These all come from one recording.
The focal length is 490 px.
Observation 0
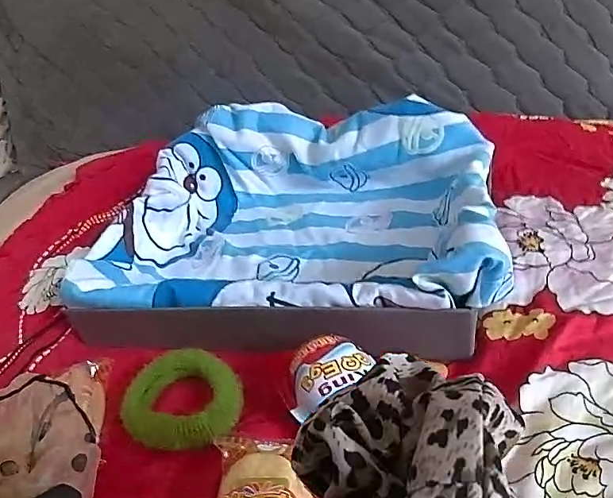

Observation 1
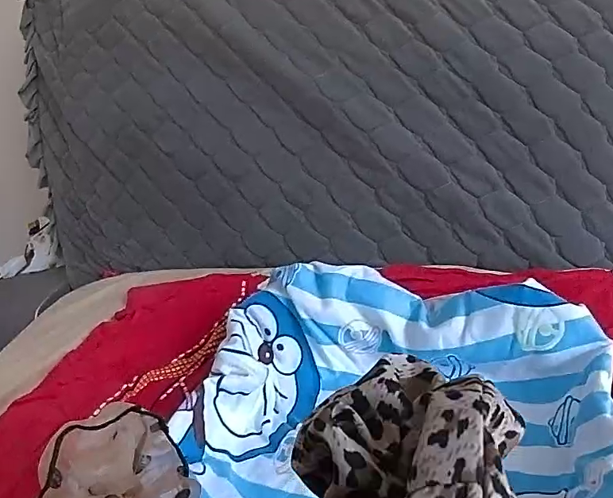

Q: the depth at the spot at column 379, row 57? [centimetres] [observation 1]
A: 59.6 cm
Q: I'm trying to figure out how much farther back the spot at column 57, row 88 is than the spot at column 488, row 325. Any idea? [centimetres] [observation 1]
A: 41.8 cm
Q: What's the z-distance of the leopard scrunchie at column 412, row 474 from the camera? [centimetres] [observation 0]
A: 8.5 cm
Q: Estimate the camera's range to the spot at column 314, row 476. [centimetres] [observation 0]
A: 9.7 cm
